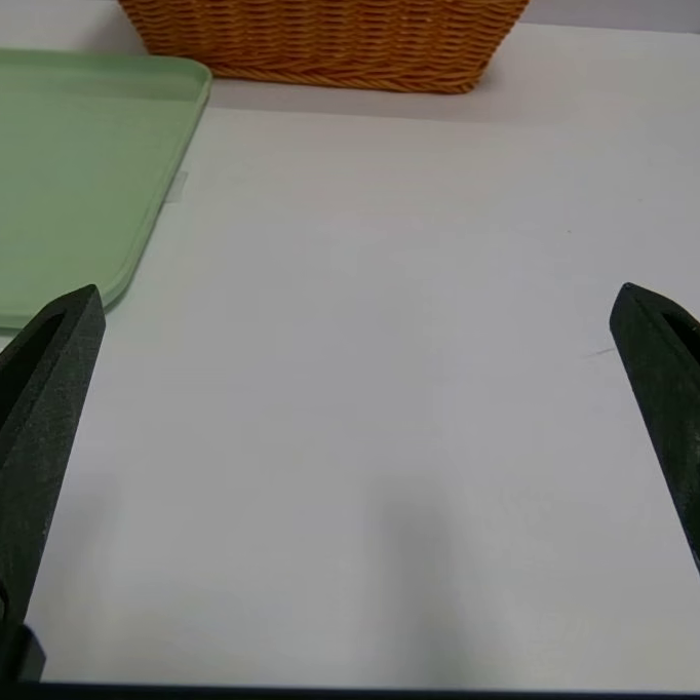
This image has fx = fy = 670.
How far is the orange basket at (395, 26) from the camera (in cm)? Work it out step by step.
Actual size ≈ 23.5 cm
Opposite edges: (135, 27), (510, 27)
Size in pixels = 510 − 135 = 375 px
Depth = focal length × actual size / size in pixels = 670 × 23.5 / 375 = 42.0 cm
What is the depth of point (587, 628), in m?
0.183
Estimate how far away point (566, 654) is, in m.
0.178
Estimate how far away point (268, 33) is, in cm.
42.0
